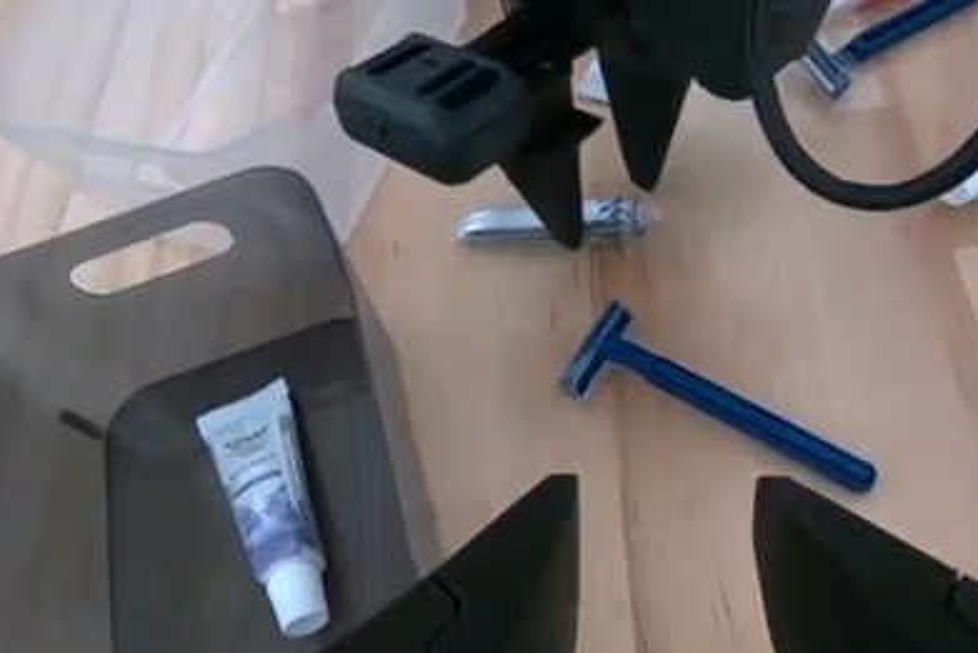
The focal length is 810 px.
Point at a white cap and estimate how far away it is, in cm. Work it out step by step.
Pixel: (293, 584)
Edge pixels: (285, 558), (310, 634)
Apparent size = √((310 − 285)² + (634 − 558)²) = 80 px
Actual size ≈ 2.6 cm
Distance = focal length × actual size / apparent size = 810 × 2.6 / 80 = 26.3 cm
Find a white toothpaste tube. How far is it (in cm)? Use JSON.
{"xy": [248, 431], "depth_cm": 30.0}
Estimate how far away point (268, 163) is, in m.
0.27
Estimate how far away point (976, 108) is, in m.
0.34
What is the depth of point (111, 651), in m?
0.28
